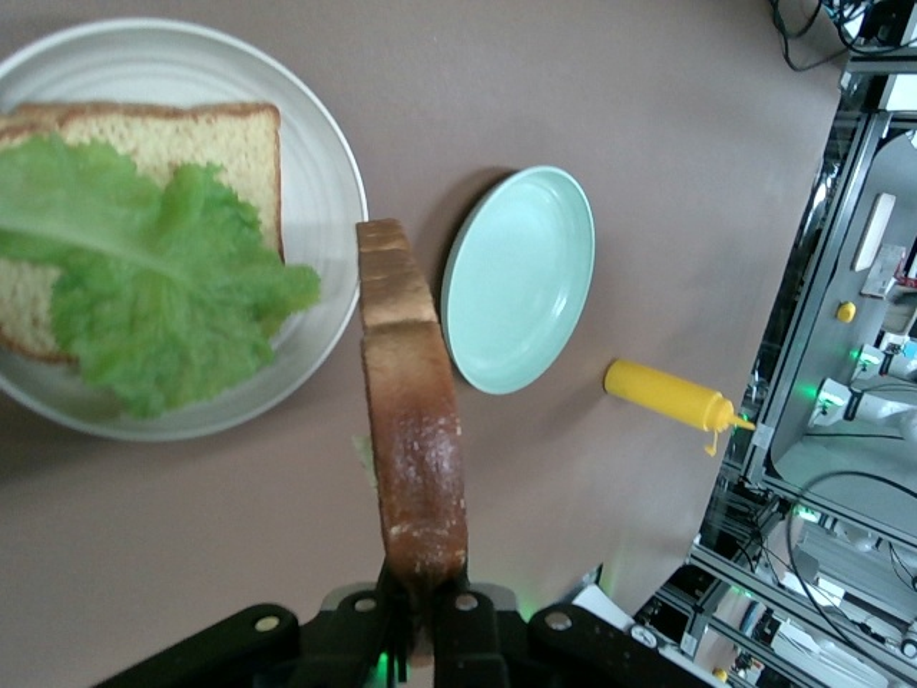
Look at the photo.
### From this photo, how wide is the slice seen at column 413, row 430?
It measures about 2.0 centimeters.

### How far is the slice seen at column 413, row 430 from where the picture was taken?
About 12.3 centimeters from the camera.

